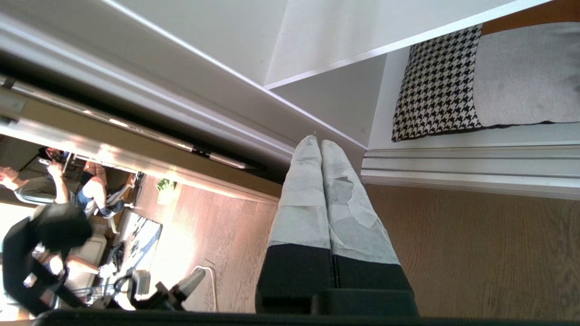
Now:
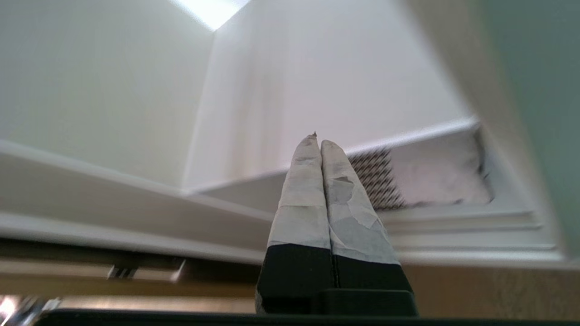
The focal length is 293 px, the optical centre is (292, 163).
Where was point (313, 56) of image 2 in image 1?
out of view
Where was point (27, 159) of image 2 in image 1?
[147, 25]
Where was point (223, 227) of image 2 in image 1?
[293, 125]
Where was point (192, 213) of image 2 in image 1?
[268, 106]
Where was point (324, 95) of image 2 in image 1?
out of view
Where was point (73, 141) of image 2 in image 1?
[180, 16]
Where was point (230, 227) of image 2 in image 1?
[299, 127]
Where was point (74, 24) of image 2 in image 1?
out of view
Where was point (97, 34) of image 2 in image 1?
out of view
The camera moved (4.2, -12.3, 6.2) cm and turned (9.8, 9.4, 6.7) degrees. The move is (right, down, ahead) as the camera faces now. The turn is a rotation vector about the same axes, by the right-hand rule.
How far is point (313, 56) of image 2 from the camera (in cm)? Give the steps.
Match in image 1: out of view, so can't triangulate
Depth: about 47.4 cm
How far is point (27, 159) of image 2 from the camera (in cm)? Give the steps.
Match in image 1: (147, 25)
Lens distortion: small
With the camera's turn undone = (147, 25) rotated by (-9.8, -9.4, -6.7) degrees = (79, 92)
Parallax in y = 92 - 159 = -67 px
Pixels from centre = 92 - 163 = -71 px
Depth = (focal length * move down - pixels from centre * move ahead) / parallax = (293 * (-12.3) - (-71) * 6.2) / (-67) = (-3603.9 - (-440.2)) / (-67) = -3163.7 / (-67) = 47.2 cm
